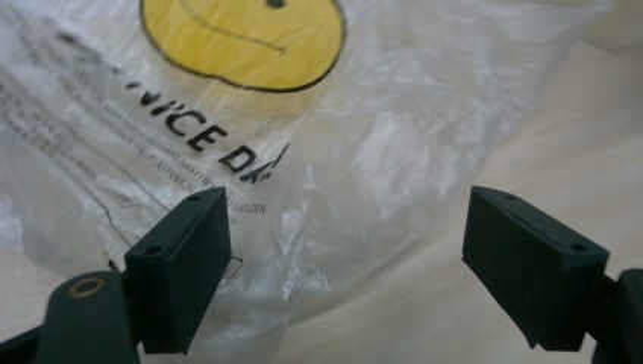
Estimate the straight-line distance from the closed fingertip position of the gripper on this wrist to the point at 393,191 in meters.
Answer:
0.032

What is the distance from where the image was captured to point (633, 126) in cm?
17.7

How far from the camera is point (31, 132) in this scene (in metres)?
0.121

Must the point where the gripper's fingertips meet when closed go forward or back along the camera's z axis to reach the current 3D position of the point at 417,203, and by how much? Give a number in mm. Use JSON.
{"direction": "forward", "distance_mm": 24}

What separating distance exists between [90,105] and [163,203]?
0.175 ft

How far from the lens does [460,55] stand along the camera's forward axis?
175 mm

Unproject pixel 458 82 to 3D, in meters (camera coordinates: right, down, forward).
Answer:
(0.070, -0.051, 0.168)

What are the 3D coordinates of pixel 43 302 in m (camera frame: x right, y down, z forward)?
(-0.085, 0.037, 0.100)

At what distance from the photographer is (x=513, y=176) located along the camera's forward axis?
151 millimetres

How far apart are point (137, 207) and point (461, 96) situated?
15.3 cm

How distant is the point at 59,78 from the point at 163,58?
3.9 centimetres

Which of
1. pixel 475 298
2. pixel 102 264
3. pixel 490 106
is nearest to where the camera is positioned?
pixel 102 264

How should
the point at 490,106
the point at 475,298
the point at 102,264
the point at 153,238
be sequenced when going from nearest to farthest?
the point at 153,238, the point at 102,264, the point at 475,298, the point at 490,106

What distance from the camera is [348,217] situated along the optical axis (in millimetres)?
128

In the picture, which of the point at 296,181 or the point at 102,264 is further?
the point at 296,181

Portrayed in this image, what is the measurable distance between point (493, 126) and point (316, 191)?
97 millimetres

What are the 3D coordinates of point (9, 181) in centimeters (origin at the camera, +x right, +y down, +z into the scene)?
(-10.8, 0.0, 11.3)

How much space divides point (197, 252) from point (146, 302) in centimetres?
1.5

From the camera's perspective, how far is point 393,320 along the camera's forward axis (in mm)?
118

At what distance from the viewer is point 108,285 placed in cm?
6.2

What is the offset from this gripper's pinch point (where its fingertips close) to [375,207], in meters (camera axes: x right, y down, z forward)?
(0.012, 0.002, 0.017)

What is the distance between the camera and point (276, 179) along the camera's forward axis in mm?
130

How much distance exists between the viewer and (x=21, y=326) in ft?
0.295

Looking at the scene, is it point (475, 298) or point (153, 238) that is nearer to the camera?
point (153, 238)

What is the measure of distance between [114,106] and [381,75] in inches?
4.64

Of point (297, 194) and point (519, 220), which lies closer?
point (519, 220)

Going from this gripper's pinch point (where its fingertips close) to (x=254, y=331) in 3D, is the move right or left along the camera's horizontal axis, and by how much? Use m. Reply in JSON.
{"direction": "left", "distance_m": 0.029}
